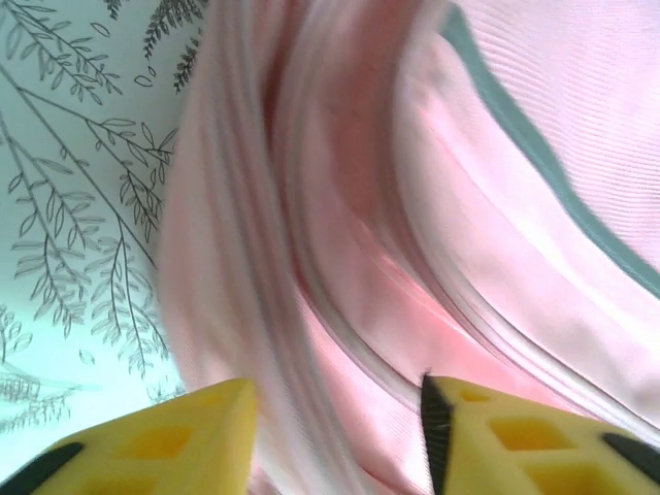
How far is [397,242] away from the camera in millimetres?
168

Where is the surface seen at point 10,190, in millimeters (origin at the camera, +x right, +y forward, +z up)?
(-89, 109, 16)

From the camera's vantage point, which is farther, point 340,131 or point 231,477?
point 340,131

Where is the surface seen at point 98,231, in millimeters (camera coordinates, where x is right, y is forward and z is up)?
(-73, 123, 5)

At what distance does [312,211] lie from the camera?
154mm

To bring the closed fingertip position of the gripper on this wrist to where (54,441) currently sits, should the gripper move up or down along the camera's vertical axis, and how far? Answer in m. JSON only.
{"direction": "down", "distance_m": 0.025}

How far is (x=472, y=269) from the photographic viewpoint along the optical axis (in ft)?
0.60

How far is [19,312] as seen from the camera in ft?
0.37

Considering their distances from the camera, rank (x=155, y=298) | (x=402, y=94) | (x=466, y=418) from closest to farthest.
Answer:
(x=466, y=418), (x=155, y=298), (x=402, y=94)

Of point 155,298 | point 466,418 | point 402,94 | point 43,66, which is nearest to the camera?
point 466,418

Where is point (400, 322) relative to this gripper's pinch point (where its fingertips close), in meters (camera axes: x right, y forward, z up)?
(0.027, 0.079, 0.002)

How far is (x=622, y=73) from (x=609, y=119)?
2.4cm

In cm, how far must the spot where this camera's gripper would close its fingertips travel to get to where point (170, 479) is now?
4.6

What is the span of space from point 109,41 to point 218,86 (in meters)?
0.03

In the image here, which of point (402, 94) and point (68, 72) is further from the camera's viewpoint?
point (402, 94)

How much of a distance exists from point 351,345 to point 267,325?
0.140 feet

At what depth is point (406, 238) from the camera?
0.17 meters

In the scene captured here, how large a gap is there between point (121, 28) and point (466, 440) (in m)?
0.14

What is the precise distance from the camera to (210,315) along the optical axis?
0.448 feet

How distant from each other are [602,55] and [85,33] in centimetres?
23.0

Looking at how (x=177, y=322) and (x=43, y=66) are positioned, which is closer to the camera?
(x=43, y=66)

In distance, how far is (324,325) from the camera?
15.9 centimetres

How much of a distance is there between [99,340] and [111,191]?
0.156ft

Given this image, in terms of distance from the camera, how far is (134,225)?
12.9 centimetres

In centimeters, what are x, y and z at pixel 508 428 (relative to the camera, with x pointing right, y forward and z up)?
(3.2, 7.2, -3.2)

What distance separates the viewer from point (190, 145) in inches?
5.21

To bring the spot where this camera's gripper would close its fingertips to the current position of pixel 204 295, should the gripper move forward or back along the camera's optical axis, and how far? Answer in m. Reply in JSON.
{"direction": "forward", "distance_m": 0.042}
